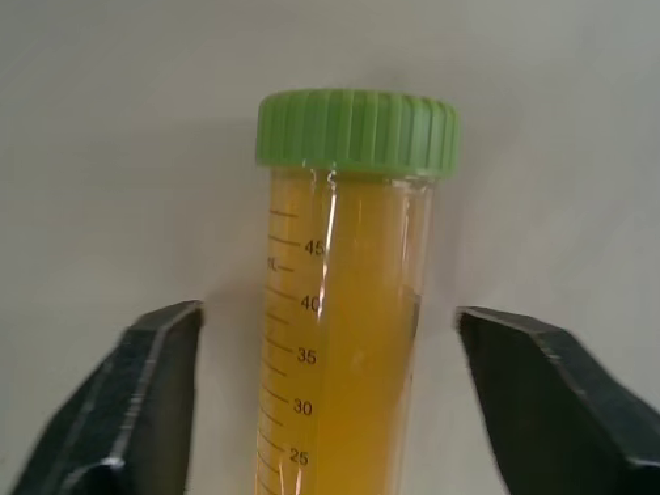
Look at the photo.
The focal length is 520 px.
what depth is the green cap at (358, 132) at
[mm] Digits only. 85
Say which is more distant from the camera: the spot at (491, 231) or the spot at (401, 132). spot at (491, 231)
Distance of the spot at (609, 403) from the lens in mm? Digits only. 67
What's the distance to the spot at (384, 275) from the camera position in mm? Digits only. 89
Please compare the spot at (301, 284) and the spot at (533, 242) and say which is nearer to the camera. spot at (301, 284)
